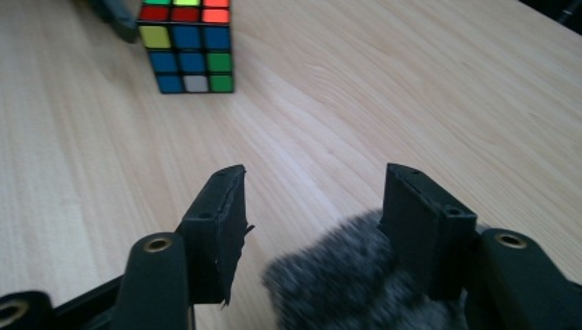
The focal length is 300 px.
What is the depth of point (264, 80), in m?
0.242
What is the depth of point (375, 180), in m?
0.198
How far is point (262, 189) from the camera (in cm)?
18.5
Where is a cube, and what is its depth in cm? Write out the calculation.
Position in the image: (184, 25)
Edges: (144, 46), (231, 46)
Size in pixels = 231 - 144 = 87 px
Real size ≈ 5.5 cm
Distance from the camera = focal length * real size / size in pixels = 300 * 5.5 / 87 = 19.0 cm
